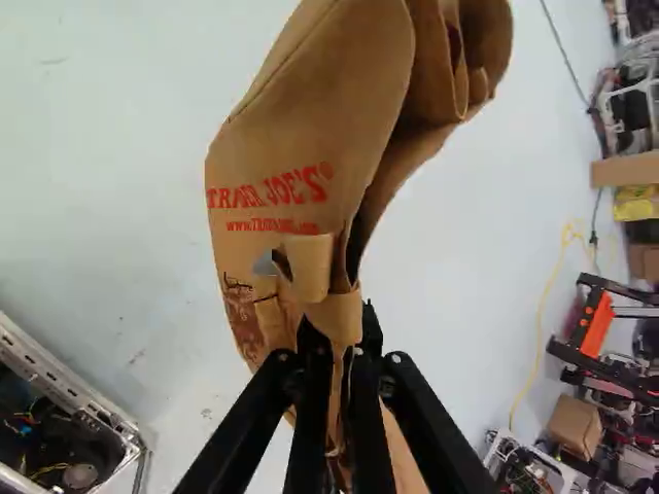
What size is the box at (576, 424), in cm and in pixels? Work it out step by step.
Actual span ≈ 38.2 cm
Endpoints: (566, 448), (586, 404)
Apparent span = sqrt((586 - 566)^2 + (448 - 404)^2) = 48 px
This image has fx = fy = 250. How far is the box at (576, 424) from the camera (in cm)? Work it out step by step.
Distance = focal length * actual span / apparent span = 250 * 38.2 / 48 = 199.0 cm
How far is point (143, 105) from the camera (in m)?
0.599
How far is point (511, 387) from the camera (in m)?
1.556
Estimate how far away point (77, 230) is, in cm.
55.6
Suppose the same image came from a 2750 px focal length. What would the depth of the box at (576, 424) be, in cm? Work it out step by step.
Distance = focal length * actual span / apparent span = 2750 * 38.2 / 48 = 2188.5 cm
